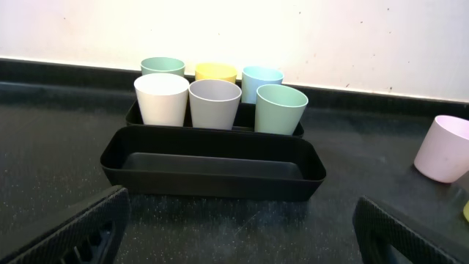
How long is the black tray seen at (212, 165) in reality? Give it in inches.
It measures roughly 10.3in.
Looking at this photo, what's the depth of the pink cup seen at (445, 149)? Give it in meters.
0.336m from the camera.
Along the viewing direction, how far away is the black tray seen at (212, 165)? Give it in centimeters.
Close to 33.5cm.
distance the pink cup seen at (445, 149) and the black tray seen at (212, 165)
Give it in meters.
My estimate is 0.333m.
